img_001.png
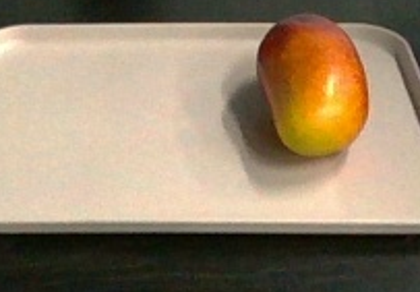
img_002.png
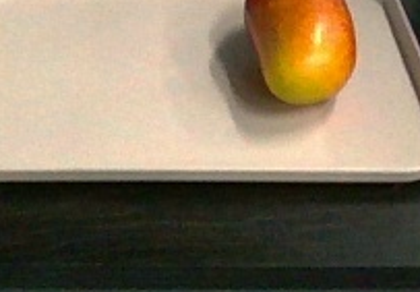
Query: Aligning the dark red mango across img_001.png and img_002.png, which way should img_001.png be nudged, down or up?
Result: up
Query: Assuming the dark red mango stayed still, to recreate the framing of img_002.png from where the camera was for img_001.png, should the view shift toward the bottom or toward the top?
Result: toward the bottom
